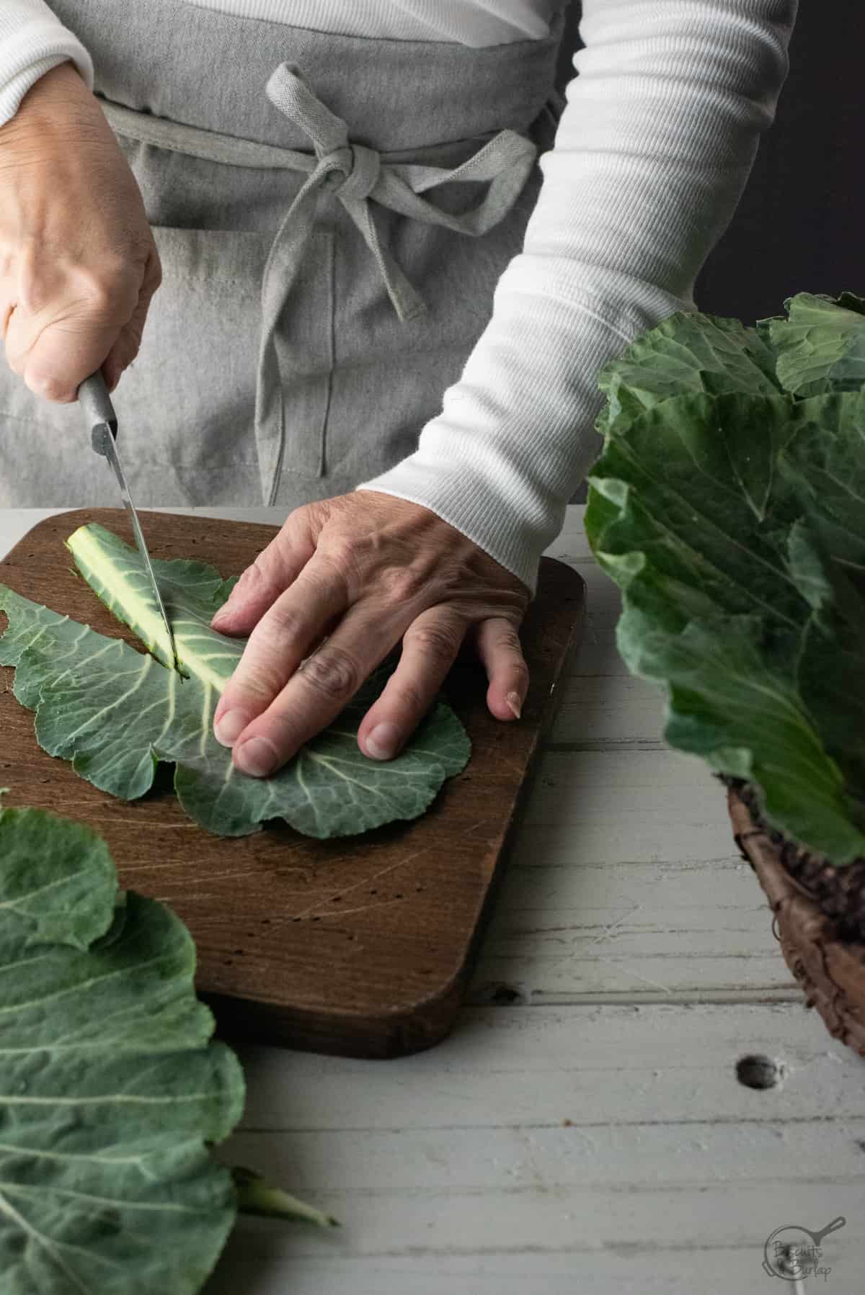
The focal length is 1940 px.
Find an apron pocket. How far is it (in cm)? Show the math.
Position in the image: (196, 361)
Edges: (183, 491), (217, 230)
Apparent size = sqrt((217 - 183)^2 + (491 - 230)^2) = 263 px
Real size: about 18.1 cm
Depth = focal length * real size / apparent size = 1940 * 18.1 / 263 = 133.5 cm
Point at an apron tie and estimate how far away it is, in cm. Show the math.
Position in the image: (301, 215)
Edges: (262, 495), (371, 149)
Apparent size = sqrt((371 - 262)^2 + (495 - 149)^2) = 363 px
Real size: about 23.5 cm
Depth = focal length * real size / apparent size = 1940 * 23.5 / 363 = 125.6 cm
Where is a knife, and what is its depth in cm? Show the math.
Position in the image: (107, 447)
Edges: (91, 374), (179, 670)
Apparent size = sqrt((179 - 91)^2 + (670 - 374)^2) = 309 px
Real size: about 17.4 cm
Depth = focal length * real size / apparent size = 1940 * 17.4 / 309 = 109.2 cm
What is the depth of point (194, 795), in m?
0.948
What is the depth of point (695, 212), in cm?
112.7
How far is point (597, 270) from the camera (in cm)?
110.7
